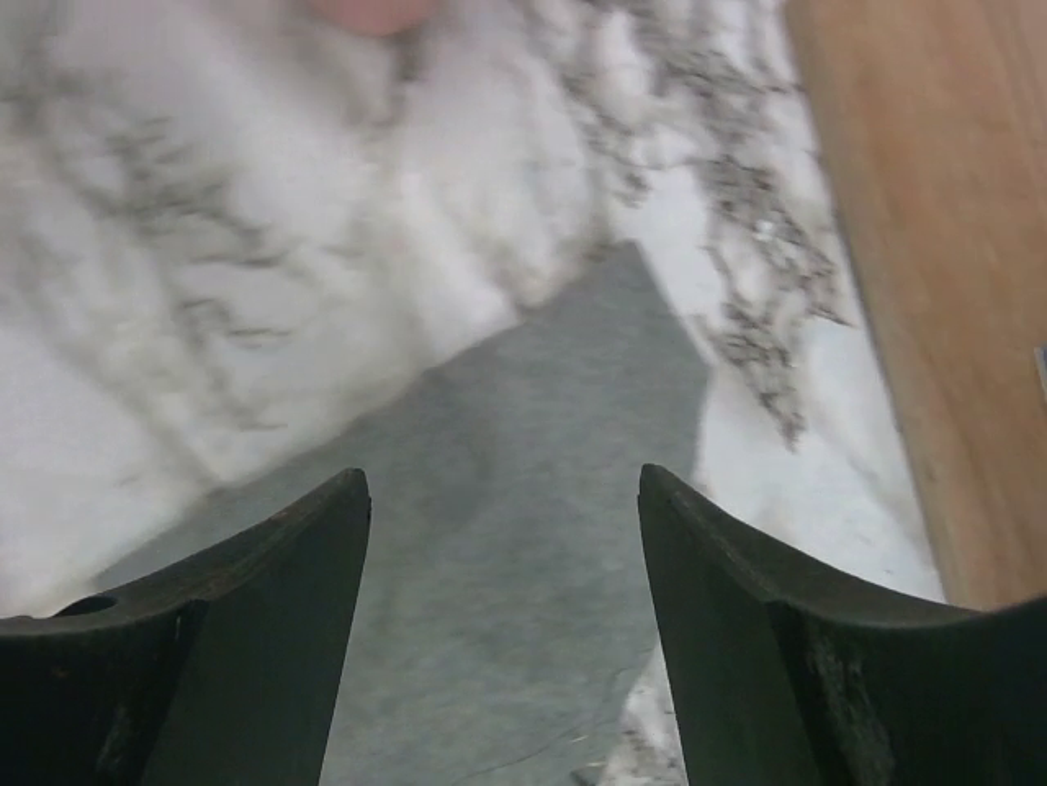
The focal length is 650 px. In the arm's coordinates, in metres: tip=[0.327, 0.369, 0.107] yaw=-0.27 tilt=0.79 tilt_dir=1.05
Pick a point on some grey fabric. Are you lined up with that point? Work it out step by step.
Grey fabric: pixel (503, 629)
Going straight down, the gripper lands at: (451, 425)
Gap right in the picture ≈ 0.019 m
Gap up in the picture ≈ -0.082 m
Picture right, in the arm's axes = (cos(yaw), sin(yaw)) = (cos(-0.27), sin(-0.27)) = (0.964, -0.267)
Picture up, in the arm's axes = (-sin(yaw), cos(yaw)) = (0.267, 0.964)
Move = gap right × picture right + gap up × picture up = 0.019 × (0.964, -0.267) + (-0.082) × (0.267, 0.964) = (-0.004, -0.084) m
New position = tip + move = (0.327, 0.369) + (-0.004, -0.084) = (0.323, 0.285) m
Distance to move = √((-0.004)² + (-0.084)²) = 0.084 m
Lined up (within 0.02 m)? 0.084 ≥ 0.02, so no
